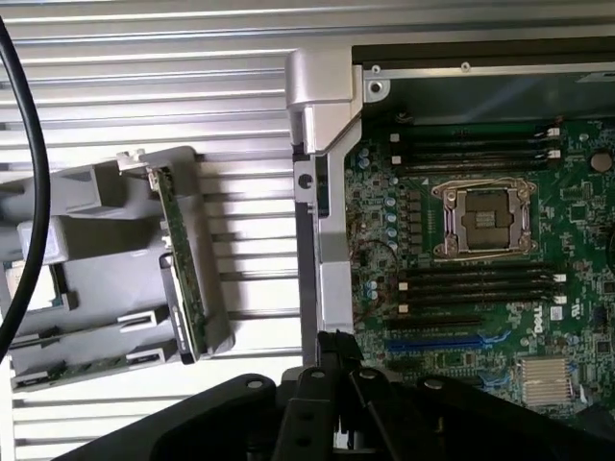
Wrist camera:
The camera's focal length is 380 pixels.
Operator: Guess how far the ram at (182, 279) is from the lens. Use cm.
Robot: 30.3 cm
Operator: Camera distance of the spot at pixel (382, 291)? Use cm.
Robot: 36.2 cm
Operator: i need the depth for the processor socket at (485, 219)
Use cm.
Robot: 35.9 cm
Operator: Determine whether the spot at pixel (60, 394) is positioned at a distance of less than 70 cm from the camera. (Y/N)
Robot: Y
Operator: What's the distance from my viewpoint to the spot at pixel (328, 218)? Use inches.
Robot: 8.8 in
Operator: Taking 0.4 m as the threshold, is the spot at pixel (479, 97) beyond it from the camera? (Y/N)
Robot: N
